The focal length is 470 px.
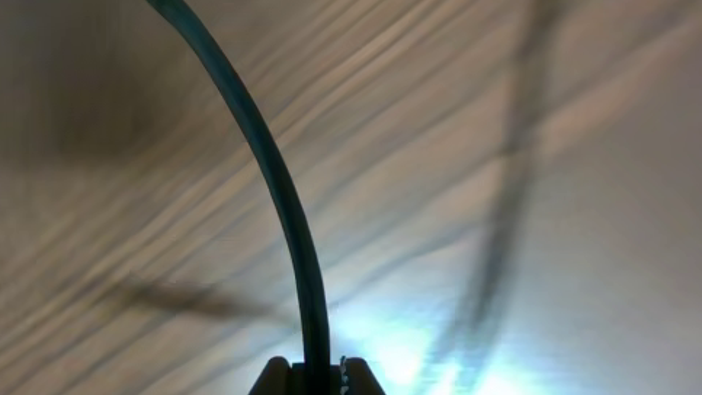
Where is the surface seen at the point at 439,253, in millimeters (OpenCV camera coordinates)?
(36, 23, 196)

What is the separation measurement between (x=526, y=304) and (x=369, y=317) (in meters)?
0.069

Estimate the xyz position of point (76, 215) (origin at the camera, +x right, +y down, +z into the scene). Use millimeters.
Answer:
(-102, 7, 168)

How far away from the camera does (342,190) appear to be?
7.35 inches

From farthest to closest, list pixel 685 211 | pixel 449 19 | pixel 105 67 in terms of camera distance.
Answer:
pixel 685 211 > pixel 449 19 > pixel 105 67

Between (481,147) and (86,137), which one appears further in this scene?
(481,147)

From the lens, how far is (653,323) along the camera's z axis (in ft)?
0.718

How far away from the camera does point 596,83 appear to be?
8.06 inches

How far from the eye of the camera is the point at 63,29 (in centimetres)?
16.3

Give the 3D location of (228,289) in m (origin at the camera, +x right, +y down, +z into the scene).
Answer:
(-0.048, 0.036, 0.181)

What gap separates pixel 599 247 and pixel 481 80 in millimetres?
90

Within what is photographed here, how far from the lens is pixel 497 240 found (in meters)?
0.201

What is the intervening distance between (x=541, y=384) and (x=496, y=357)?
0.026 meters

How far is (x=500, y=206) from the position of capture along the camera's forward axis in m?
0.200

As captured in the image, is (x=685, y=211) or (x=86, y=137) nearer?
(x=86, y=137)

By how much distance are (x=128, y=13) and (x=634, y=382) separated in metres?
0.263

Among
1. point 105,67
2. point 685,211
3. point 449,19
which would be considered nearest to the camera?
point 105,67

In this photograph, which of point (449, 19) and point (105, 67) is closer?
point (105, 67)

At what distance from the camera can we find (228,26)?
0.572 ft

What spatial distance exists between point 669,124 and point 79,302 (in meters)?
0.253

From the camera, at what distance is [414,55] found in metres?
0.189

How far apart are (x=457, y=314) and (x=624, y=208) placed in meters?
0.087

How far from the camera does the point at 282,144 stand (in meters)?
0.181
